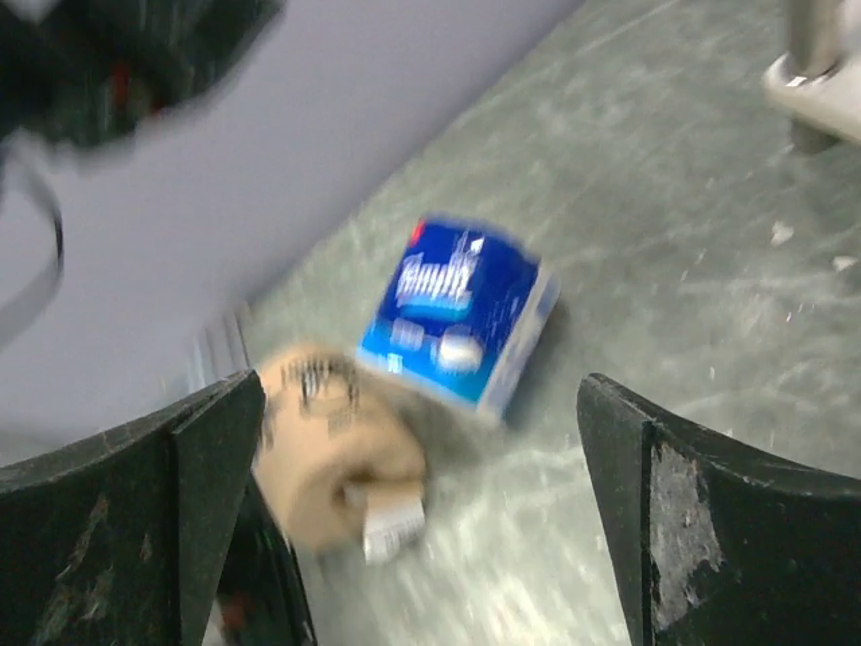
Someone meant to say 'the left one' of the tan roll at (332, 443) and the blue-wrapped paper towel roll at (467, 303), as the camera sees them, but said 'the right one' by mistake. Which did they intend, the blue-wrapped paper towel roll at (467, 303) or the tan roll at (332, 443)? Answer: the tan roll
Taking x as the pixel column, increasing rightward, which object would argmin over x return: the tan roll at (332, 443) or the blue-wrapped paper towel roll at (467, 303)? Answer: the tan roll
